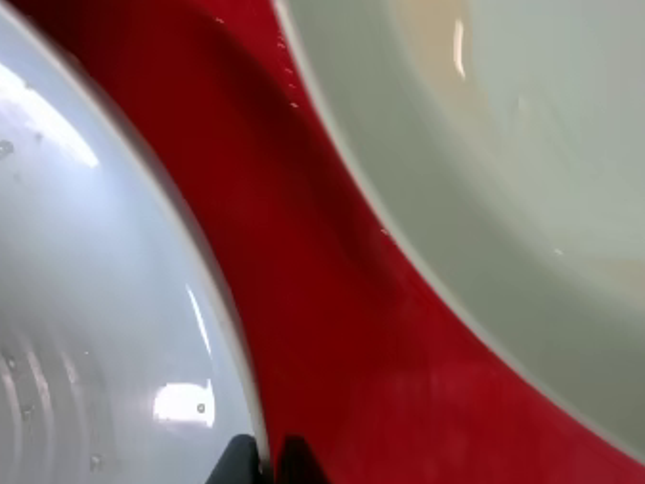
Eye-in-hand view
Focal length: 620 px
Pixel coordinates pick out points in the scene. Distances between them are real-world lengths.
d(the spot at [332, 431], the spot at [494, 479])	3.1 centimetres.
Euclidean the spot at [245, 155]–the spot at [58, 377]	5.4 centimetres.
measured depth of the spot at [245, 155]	10.2 centimetres.
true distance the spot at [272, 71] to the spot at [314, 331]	4.5 centimetres.
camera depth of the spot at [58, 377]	11.1 centimetres.
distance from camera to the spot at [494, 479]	11.6 centimetres.
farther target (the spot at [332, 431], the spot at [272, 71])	The spot at [332, 431].
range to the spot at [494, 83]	9.2 centimetres.
